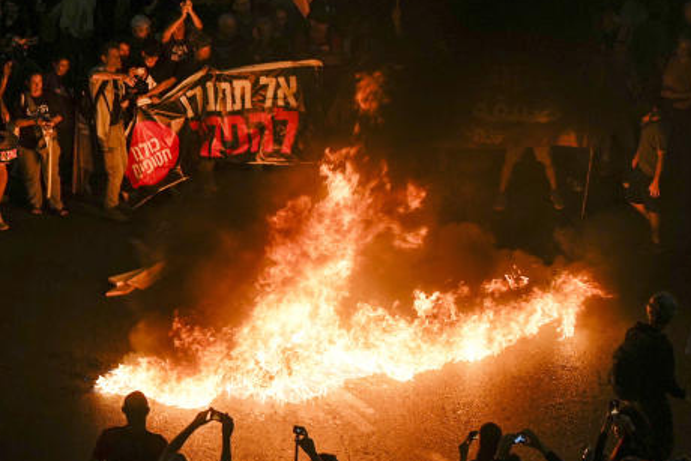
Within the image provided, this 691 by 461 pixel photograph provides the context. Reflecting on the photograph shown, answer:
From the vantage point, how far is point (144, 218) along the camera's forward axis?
17.5 m

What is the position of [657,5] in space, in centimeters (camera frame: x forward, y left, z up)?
(1948, -390, 282)

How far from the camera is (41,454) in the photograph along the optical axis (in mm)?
13051

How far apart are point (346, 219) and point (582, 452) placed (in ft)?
13.7

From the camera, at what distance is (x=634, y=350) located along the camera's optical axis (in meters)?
11.6

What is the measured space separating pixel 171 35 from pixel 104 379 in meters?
4.83

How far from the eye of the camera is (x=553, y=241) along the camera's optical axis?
17.1 meters

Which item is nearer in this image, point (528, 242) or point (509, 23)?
point (528, 242)

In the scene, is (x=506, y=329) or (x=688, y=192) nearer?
(x=506, y=329)

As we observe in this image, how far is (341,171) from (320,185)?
1.10ft

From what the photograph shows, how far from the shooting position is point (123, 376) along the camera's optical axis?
47.0 feet

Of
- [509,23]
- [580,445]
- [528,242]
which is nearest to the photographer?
[580,445]

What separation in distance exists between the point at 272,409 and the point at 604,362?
3429mm

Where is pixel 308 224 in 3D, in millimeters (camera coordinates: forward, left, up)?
(16074, 382, 62)

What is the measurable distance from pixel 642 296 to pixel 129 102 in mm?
5990

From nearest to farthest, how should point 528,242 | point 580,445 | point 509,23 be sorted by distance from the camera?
point 580,445 < point 528,242 < point 509,23

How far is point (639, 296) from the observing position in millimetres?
16418

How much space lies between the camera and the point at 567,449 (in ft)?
43.8

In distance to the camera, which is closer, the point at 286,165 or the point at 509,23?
the point at 286,165

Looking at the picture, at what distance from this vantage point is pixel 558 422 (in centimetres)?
1381

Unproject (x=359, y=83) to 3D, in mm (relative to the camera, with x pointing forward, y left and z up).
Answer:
(19114, -175, 1813)

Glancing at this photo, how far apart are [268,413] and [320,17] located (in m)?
7.50

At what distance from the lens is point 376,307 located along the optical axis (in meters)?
15.3
